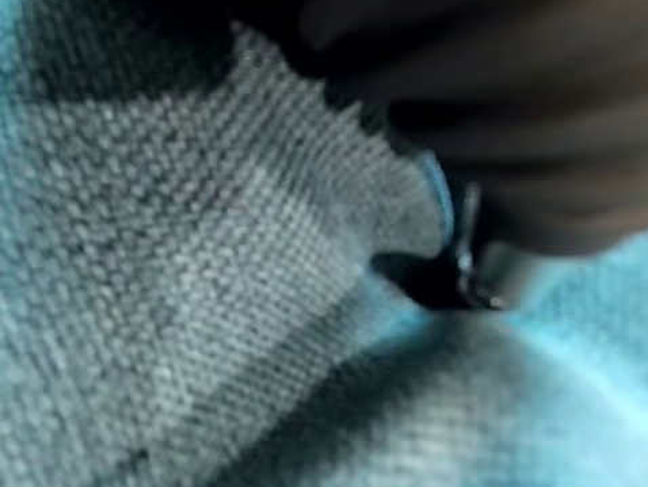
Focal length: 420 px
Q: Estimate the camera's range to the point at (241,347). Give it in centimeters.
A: 7.2 cm.
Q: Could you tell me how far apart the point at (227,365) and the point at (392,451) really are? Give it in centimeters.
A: 3.1 cm.
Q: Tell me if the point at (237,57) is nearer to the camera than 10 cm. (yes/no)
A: Yes.
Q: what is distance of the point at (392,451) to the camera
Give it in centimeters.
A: 6.7 cm.
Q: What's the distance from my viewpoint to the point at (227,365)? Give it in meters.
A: 0.070 m.
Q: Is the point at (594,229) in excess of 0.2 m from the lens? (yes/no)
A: No.
